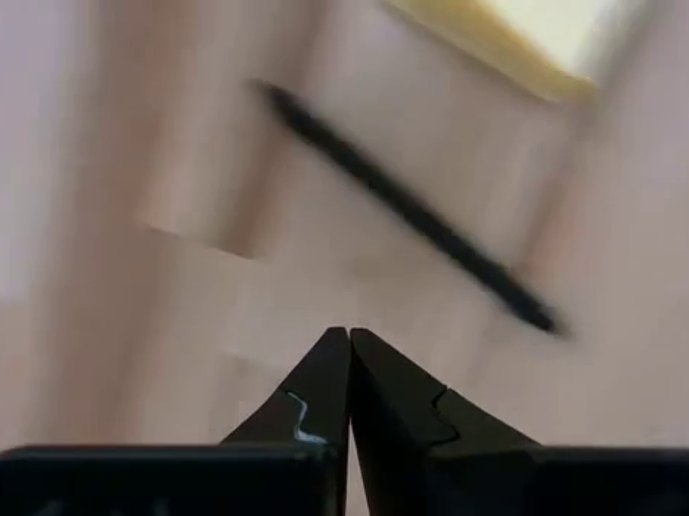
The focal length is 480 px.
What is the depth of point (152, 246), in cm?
18.2
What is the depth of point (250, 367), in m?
0.191
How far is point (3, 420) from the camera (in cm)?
19.7
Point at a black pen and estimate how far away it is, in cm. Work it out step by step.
Location: (304, 124)
Edges: (258, 84), (559, 332)
Size in pixels = sqrt((559 - 258)**2 + (332 - 84)**2) = 390 px
True size ~ 14.7 cm
Depth = focal length * true size / size in pixels = 480 * 14.7 / 390 = 18.1 cm
